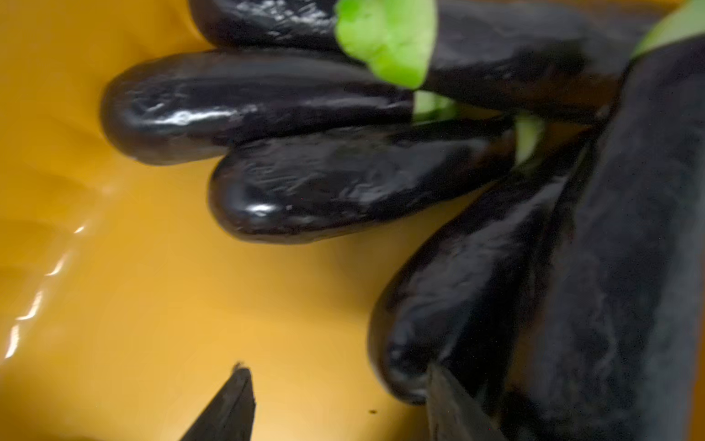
### Check: point 109,423 nearer than 0.07 metres to camera?
No.

### Which is closer: point 0,355, the eggplant seen at 435,310?
The eggplant seen at 435,310.

### Distance between point 274,389 and the eggplant seen at 435,310 please
0.086 metres.

